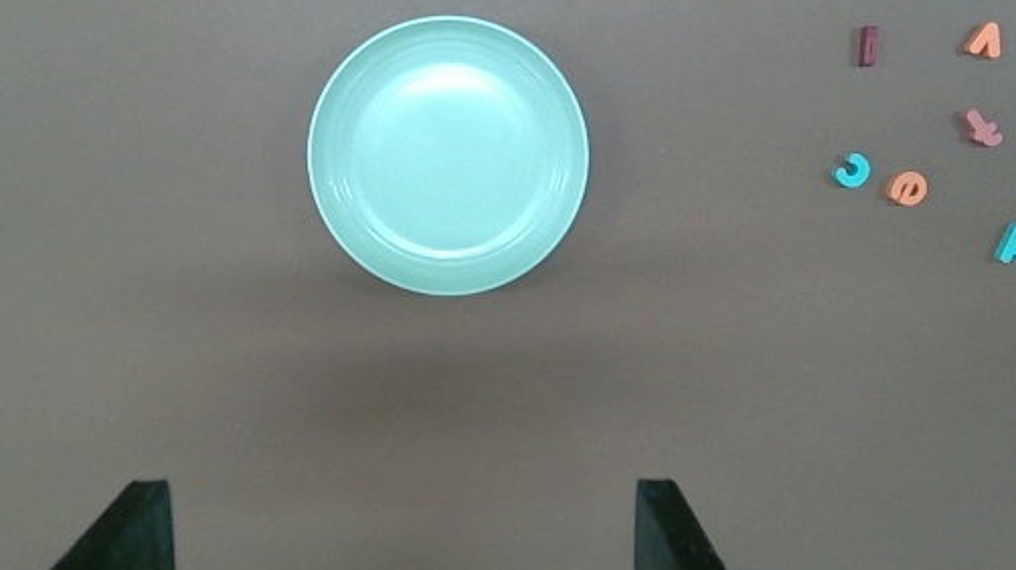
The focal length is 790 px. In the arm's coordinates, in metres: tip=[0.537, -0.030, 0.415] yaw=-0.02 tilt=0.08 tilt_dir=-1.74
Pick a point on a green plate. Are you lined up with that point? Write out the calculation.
Green plate: at (446, 156)
Spot straight below the gripper: (448, 190)
Offset right in the picture: about -0.001 m
Offset up in the picture: about 0.024 m
Picture right, in the arm's axes = (cos(yaw), sin(yaw)) = (cos(-0.02), sin(-0.02)) = (1.000, -0.020)
Picture up, in the arm's axes = (-sin(yaw), cos(yaw)) = (0.020, 1.000)
Move = offset right * picture right + offset up * picture up = -0.001 * (1.000, -0.020) + 0.024 * (0.020, 1.000) = (-0.001, 0.024) m
Target = tip + move = (0.537, -0.030) + (-0.001, 0.024) = (0.536, -0.006) m
Length of the move = sqrt((-0.001)^2 + 0.024^2) = 0.024 m
Lined up (within 0.02 m)? 0.024 >= 0.02, so no
